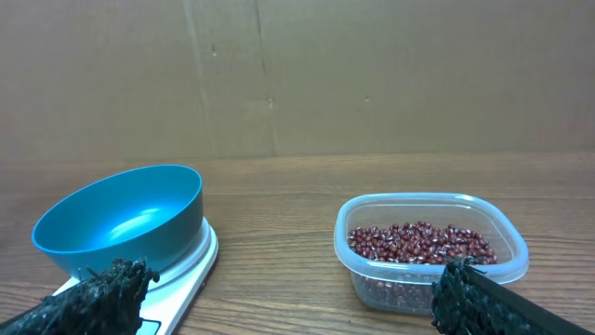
pre-approach fingertip alignment for the white scale @ (172, 292)	left by 126 mm, then down by 174 mm
the blue bowl @ (128, 218) offset left or right of the gripper	left by 221 mm
the blue bowl @ (128, 218) approach depth from fingertips	258 mm
